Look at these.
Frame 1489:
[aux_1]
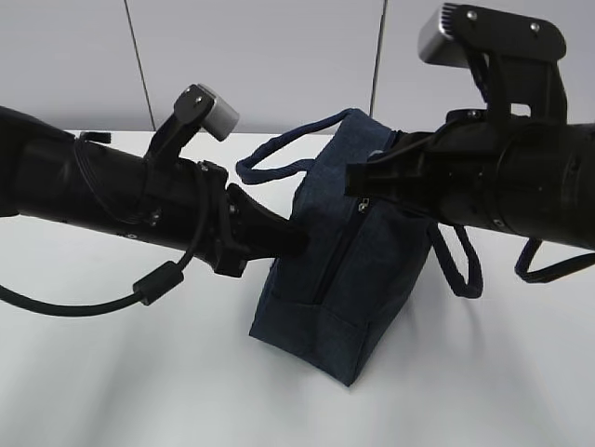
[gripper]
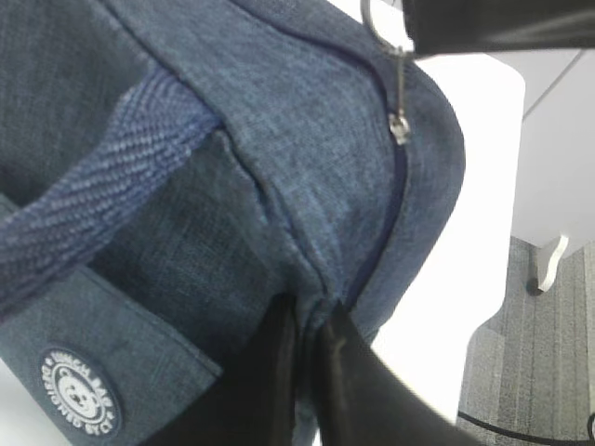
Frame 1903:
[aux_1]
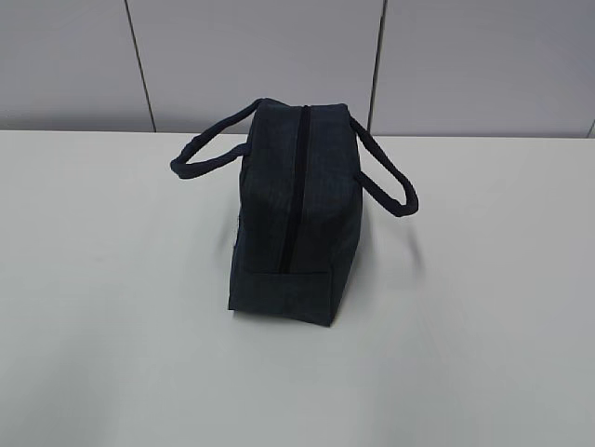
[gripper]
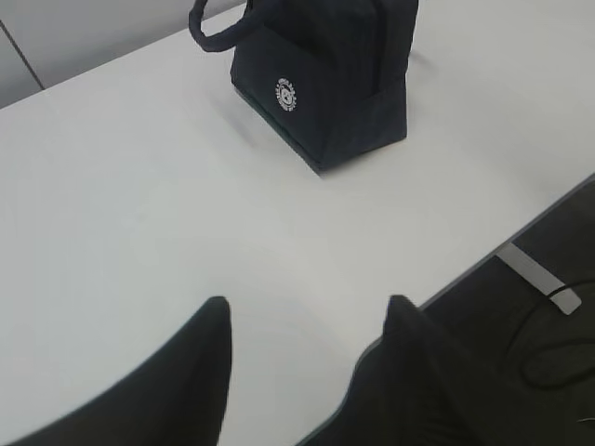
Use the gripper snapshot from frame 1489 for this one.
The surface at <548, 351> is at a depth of 1.22 meters.
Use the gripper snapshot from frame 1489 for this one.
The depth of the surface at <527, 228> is 1.33 meters.
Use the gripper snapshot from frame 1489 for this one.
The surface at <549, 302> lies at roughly 1.32 meters from the camera.
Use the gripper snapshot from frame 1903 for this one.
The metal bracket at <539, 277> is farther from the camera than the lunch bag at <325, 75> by 0.69 meters.
